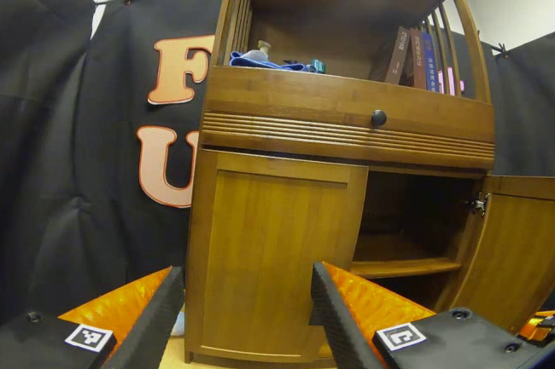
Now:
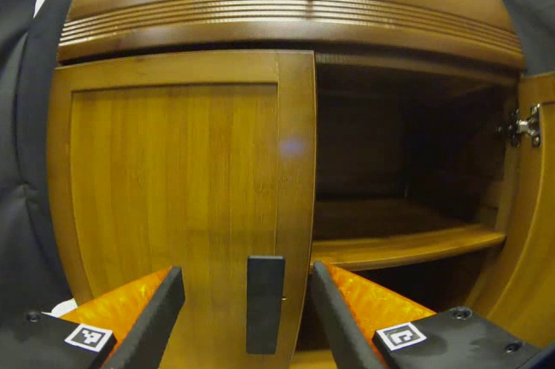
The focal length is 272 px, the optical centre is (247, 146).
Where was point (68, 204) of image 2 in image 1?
[205, 240]
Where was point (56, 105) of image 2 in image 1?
[203, 174]
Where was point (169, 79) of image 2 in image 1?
[289, 174]
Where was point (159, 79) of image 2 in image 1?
[283, 173]
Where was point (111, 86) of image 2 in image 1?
[250, 172]
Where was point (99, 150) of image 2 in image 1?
[236, 209]
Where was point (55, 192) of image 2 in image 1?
[194, 232]
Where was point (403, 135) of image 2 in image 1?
[406, 190]
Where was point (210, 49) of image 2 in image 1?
[314, 158]
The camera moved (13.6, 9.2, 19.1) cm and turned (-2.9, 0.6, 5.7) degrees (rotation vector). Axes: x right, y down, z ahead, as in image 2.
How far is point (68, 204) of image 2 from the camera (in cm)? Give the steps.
In image 1: (205, 240)
Lens distortion: too large to triangulate
Depth ≈ 24.6 cm
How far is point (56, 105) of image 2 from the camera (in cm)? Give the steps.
In image 1: (203, 174)
Lens distortion: too large to triangulate
Depth ≈ 24.4 cm
